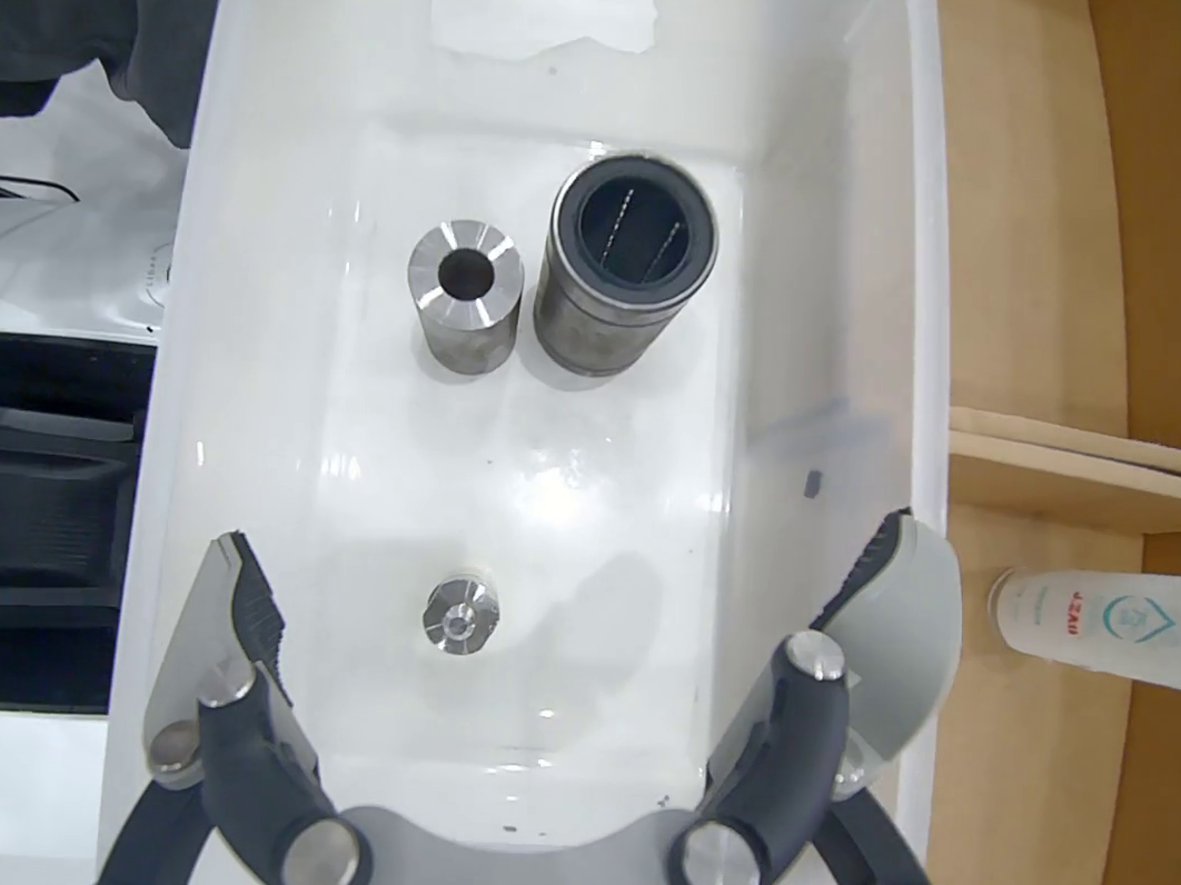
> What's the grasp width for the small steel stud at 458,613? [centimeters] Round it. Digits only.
2
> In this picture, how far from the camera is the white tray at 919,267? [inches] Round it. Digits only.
5
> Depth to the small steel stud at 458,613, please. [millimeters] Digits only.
166
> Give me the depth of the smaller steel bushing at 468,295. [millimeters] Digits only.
181
